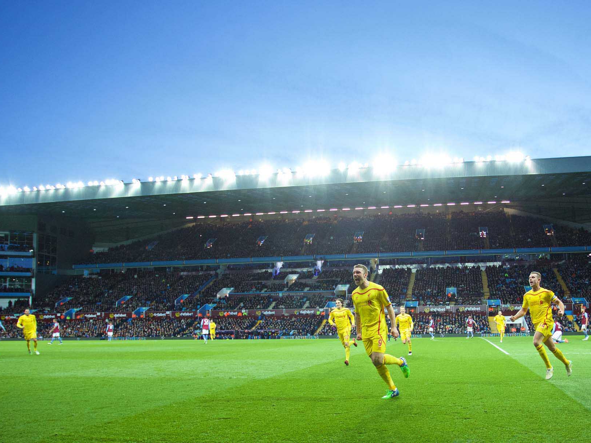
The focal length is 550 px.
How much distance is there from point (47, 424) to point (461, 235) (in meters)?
58.2

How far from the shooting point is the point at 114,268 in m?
71.5

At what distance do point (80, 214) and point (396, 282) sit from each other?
39.6m

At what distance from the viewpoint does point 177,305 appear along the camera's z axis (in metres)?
58.7

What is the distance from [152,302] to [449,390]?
53966 mm

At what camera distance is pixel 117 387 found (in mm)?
11562

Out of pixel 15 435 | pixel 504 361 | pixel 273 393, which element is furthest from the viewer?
pixel 504 361

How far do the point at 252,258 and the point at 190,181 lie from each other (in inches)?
582

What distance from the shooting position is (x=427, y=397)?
864cm

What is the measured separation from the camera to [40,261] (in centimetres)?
6879

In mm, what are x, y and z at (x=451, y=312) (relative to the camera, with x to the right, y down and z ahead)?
(13867, 8120, 47313)

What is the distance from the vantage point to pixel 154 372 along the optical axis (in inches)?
586

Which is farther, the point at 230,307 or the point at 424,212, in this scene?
the point at 424,212

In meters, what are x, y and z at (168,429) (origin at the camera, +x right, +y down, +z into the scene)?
(-1.56, 2.58, 6.94)

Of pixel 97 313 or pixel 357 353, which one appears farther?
pixel 97 313

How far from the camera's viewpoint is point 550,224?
60232 mm

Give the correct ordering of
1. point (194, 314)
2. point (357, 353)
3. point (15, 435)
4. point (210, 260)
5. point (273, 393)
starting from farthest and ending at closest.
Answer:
point (210, 260), point (194, 314), point (357, 353), point (273, 393), point (15, 435)

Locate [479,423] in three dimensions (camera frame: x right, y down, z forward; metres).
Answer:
(2.24, 2.46, 6.46)

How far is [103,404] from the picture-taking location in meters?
9.24

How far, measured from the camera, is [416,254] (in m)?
59.9

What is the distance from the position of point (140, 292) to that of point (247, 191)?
18225 mm

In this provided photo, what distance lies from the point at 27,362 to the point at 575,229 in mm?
56382

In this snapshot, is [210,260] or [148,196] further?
[210,260]
